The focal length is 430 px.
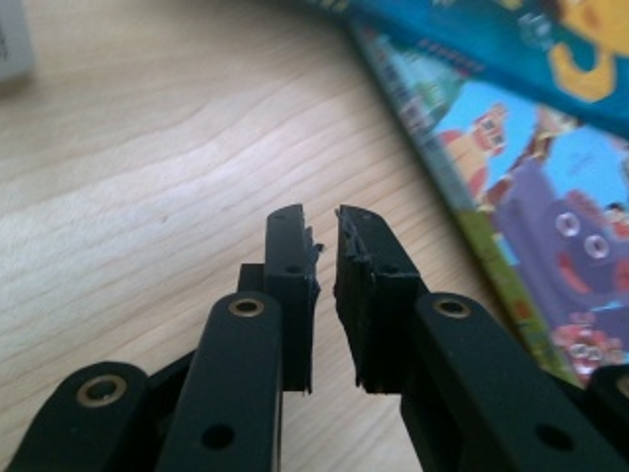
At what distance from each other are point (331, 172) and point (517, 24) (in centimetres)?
9.9

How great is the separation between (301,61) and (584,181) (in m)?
0.124

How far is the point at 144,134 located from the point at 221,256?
45 millimetres

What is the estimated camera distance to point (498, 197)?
15.7 cm

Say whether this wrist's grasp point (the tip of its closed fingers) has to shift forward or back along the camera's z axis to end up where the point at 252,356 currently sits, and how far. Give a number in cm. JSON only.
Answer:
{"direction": "back", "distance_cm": 5.2}

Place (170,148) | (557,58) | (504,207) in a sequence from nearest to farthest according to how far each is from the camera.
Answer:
(170,148)
(504,207)
(557,58)

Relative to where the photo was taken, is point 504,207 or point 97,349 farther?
point 504,207

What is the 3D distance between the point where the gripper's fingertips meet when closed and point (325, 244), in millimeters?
33

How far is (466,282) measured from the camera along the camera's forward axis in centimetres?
16.9

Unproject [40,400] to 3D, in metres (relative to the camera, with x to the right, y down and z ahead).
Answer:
(-0.069, 0.041, 0.101)

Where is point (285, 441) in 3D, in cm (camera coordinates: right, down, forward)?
(-0.9, 6.0, 12.5)

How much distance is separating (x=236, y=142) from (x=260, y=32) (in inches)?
1.87

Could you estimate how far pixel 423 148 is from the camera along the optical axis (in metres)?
0.159

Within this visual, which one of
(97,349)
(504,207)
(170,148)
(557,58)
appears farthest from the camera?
(557,58)

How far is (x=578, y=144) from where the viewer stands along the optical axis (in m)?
0.186

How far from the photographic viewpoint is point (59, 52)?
124 millimetres

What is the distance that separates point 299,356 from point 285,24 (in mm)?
134

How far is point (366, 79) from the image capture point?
17.4cm

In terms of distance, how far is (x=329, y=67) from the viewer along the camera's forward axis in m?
0.167

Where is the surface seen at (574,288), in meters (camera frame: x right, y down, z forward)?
(0.094, 0.019, 0.162)

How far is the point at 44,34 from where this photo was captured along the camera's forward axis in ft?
0.404

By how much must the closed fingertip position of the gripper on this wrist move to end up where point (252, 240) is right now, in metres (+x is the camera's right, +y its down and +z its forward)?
(-0.020, 0.000, 0.024)

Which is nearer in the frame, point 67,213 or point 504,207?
point 67,213

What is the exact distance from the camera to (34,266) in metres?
0.107

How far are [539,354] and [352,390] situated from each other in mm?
69

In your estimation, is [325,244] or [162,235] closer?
[162,235]

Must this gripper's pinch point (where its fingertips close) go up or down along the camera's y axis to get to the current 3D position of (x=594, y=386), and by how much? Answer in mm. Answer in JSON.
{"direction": "down", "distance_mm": 18}
